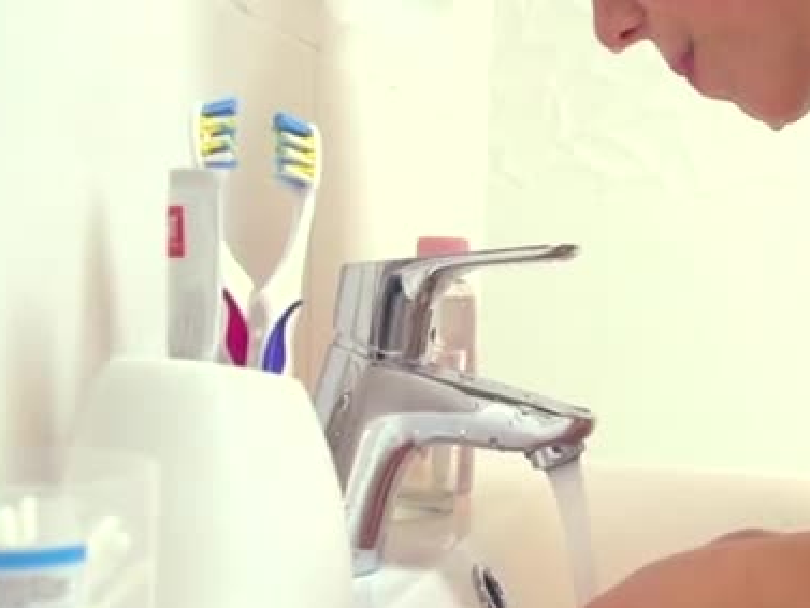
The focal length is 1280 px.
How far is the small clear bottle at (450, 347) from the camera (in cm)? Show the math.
Edge pixels: (454, 235), (434, 512)
True size ≈ 14.3 cm
Size in the image = √((454 − 434)² + (512 − 235)²) = 278 px
Depth = focal length × true size ÷ size in the image = 1280 × 14.3 ÷ 278 = 65.8 cm
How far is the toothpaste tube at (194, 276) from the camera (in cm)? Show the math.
Edge pixels: (194, 168), (194, 360)
True size ≈ 6.4 cm
Size in the image = 360 − 168 = 192 px
Depth = focal length × true size ÷ size in the image = 1280 × 6.4 ÷ 192 = 42.7 cm
